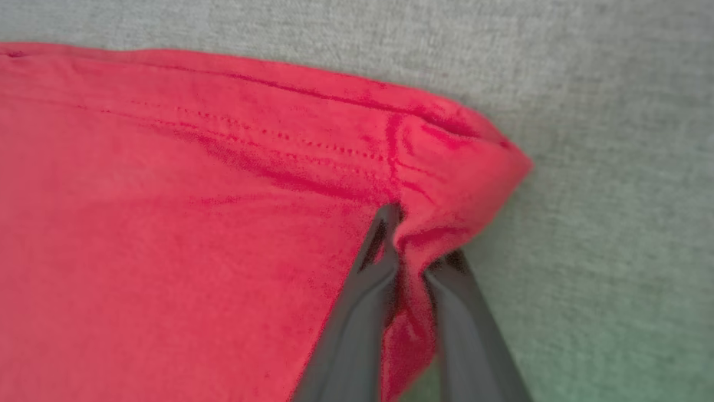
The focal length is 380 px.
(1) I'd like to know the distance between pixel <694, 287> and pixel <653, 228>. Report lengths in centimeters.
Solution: 1.8
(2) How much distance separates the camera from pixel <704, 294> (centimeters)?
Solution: 8.2
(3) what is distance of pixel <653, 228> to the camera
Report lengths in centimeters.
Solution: 8.6
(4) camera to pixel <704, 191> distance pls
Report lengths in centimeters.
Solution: 8.1
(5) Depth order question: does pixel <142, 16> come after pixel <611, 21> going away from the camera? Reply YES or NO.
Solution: YES
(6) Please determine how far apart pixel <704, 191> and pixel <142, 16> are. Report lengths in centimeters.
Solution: 20.0
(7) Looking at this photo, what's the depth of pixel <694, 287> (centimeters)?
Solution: 8.3
